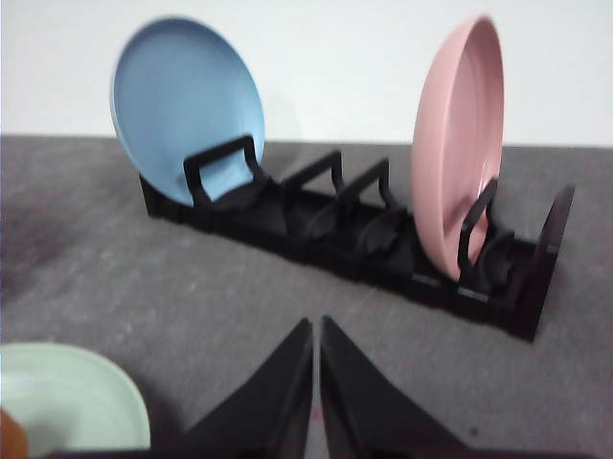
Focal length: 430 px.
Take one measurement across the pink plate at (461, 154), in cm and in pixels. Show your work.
True size ≈ 17.4 cm
Edges: (443, 272), (471, 18)
Size in the image = √((471 - 443)² + (272 - 18)²) = 256 px
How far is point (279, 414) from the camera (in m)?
0.08
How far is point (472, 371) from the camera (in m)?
0.29
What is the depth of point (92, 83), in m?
0.73
